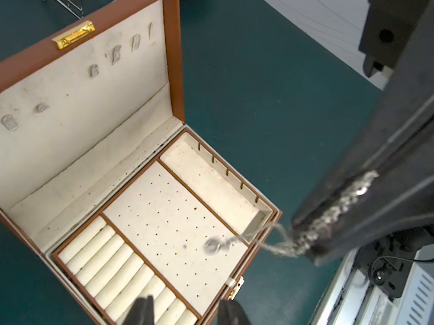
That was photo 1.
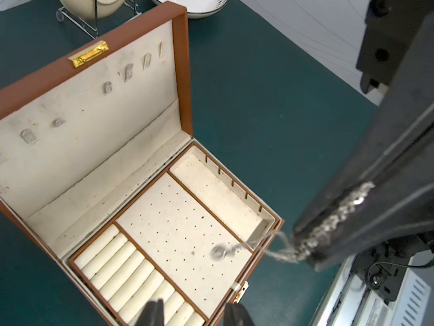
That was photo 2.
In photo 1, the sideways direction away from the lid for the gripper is right.
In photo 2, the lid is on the left.
